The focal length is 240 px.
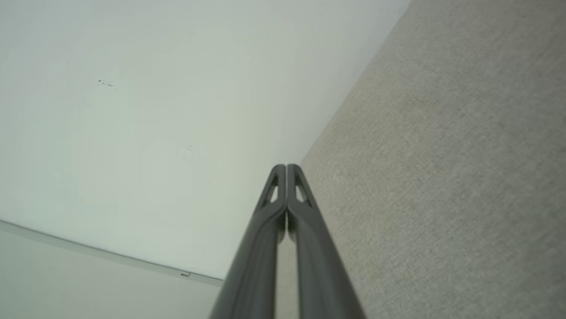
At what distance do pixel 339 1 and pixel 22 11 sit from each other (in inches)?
26.71

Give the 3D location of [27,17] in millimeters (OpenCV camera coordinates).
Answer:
(-531, -295, 460)

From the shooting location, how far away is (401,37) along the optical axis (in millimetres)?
307

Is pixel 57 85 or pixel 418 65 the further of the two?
pixel 57 85

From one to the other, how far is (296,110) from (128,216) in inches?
26.65

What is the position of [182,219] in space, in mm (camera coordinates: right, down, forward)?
(-349, 208, 825)

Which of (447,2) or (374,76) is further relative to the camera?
(374,76)

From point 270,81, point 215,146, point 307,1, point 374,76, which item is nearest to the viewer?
point 374,76

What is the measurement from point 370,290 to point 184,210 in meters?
0.736

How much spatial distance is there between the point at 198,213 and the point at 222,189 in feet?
0.465

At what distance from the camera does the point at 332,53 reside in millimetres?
559

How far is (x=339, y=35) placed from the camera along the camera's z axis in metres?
0.540

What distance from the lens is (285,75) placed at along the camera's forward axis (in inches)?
22.96

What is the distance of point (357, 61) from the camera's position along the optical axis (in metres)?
0.567

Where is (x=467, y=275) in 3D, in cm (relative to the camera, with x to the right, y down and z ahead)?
(11.1, 7.0, 13.9)

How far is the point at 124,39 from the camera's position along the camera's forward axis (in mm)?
504

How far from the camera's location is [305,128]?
2.140ft

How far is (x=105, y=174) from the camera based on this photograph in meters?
0.721

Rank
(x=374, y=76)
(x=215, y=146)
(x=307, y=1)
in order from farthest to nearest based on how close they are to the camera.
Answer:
(x=215, y=146) → (x=307, y=1) → (x=374, y=76)

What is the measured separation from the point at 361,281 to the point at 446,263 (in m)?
0.077

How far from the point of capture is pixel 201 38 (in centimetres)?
53.7

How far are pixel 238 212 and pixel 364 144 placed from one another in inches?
24.23

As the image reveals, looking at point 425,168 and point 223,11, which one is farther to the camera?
point 223,11
